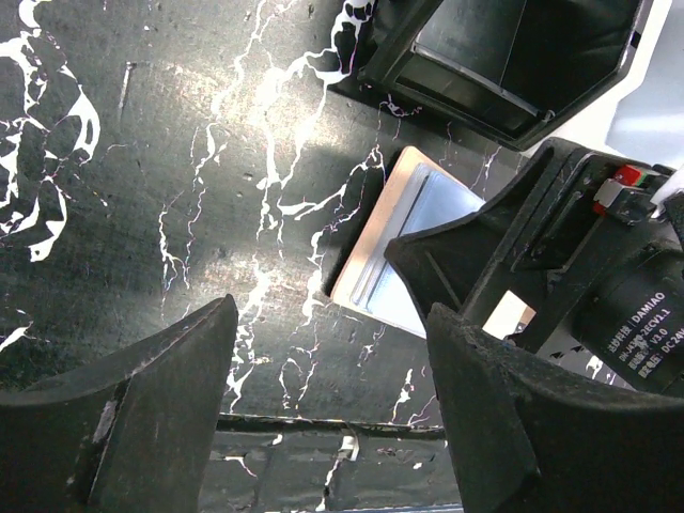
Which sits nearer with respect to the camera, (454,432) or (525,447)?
(525,447)

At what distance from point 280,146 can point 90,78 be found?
0.091 meters

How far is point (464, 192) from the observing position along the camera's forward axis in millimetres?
268

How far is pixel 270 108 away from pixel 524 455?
0.639 feet

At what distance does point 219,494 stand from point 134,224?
0.177m

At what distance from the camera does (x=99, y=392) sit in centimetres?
7.0

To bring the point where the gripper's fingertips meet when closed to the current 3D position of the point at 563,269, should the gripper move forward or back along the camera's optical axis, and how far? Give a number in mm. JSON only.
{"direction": "forward", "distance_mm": 24}

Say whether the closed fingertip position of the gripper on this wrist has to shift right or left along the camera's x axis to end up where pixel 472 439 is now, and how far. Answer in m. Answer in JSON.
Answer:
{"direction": "right", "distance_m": 0.035}

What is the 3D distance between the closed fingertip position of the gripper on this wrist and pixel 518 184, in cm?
8.7

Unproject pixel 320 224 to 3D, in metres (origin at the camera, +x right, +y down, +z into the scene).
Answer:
(-0.008, -0.020, 0.244)

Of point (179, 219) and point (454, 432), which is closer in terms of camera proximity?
point (454, 432)

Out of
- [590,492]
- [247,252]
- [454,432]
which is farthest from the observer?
[247,252]

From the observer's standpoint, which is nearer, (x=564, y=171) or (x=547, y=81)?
(x=564, y=171)

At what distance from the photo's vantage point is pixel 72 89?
18.0cm

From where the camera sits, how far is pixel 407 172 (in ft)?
0.820

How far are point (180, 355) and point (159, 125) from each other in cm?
13.9

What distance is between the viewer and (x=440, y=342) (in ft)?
0.426

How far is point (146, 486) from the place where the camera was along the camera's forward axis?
8.2cm

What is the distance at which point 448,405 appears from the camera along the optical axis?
0.397 ft

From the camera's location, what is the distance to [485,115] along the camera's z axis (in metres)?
0.232

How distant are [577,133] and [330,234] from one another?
0.676 feet

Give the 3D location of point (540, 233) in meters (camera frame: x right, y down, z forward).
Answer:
(0.076, -0.010, 0.153)

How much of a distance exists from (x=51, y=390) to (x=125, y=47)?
0.554 feet

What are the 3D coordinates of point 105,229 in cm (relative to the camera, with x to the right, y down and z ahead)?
(-10.9, -1.4, 19.8)

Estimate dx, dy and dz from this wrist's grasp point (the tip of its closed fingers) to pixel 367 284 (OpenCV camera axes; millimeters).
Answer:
(22, -4, 104)

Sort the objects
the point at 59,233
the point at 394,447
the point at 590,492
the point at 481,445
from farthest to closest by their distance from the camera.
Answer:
the point at 394,447 → the point at 59,233 → the point at 481,445 → the point at 590,492

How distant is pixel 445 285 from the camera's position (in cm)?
20.2
